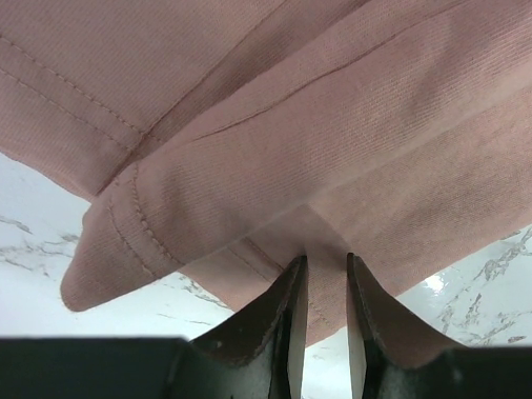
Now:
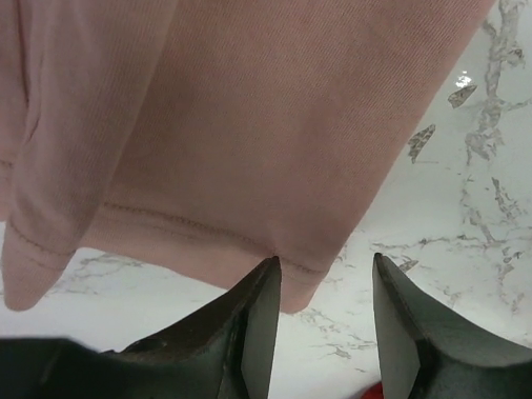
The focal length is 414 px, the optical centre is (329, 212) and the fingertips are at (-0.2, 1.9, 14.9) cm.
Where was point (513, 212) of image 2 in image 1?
[471, 320]
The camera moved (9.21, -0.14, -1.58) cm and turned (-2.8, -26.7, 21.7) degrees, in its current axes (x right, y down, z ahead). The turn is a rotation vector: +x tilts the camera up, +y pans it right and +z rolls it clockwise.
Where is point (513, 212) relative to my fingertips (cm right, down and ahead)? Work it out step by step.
Same point in image 1: (471, 320)
Lens distortion: small
Corrected for the turn = (471, 320) rotated by (2.8, 26.7, -21.7) degrees = (787, 208)
Parallax in x = 787 - 513 = 274 px
Pixels from centre = 787 - 329 = 458 px
Depth = (focal length × move right - pixels from centre × move ahead) / parallax = (414 × 9.21 - 458 × (-1.58)) / 274 = (3812.94 - (-723.64)) / 274 = 4536.58 / 274 = 16.6 cm
Right of the camera = (x - centre x) × depth / focal length = (513 - 329) × 16.6 / 414 = 7.4 cm
Down from the camera = (y - centre y) × depth / focal length = (212 - 212) × 16.6 / 414 = 0.0 cm
From the fingertips = (right, down, depth) - fingertips = (7.4, 0.0, 16.6) - (-0.2, 1.9, 14.9) = (7.6, -1.9, 1.7) cm
Would closing now pinch that exact spot? no
